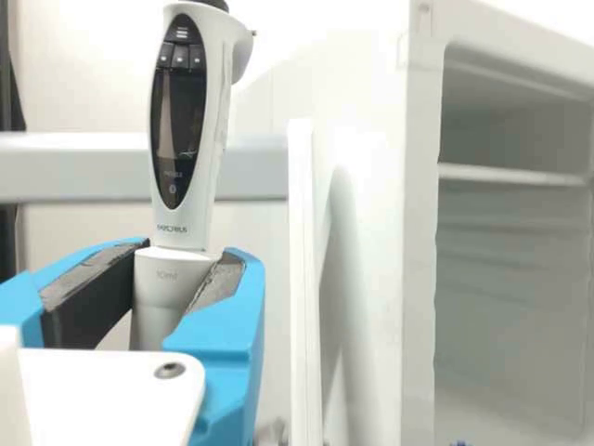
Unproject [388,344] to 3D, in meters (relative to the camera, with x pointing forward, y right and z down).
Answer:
(0.288, 0.062, 0.086)

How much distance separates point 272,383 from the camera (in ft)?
1.426

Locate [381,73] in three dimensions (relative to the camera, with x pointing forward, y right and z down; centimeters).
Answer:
(28.9, 5.8, -10.6)

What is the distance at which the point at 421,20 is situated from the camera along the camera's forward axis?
27.5cm

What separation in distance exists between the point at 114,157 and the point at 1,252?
0.971 meters

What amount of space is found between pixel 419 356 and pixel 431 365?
0.014 metres

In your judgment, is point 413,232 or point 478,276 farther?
point 478,276

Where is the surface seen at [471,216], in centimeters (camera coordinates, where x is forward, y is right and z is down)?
(58.9, 24.8, -0.8)

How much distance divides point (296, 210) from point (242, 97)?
29.0 cm

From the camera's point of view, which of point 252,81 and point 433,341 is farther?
point 252,81

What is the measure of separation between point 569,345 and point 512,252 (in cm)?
12.5

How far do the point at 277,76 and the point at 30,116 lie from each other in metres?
0.929

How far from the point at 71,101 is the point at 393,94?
3.473 feet

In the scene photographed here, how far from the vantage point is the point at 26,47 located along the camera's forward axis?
105.5 cm

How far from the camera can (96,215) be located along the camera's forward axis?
1.109 meters

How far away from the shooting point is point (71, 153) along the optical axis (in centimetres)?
30.5

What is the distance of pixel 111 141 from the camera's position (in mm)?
308

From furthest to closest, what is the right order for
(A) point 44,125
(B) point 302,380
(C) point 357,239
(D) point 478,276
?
(A) point 44,125, (D) point 478,276, (C) point 357,239, (B) point 302,380

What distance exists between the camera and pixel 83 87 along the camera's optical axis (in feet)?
3.523

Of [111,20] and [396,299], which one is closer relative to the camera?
[396,299]

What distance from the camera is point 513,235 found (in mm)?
534

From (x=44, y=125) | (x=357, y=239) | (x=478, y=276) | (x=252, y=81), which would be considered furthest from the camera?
(x=44, y=125)

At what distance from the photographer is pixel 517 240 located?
1.735 feet
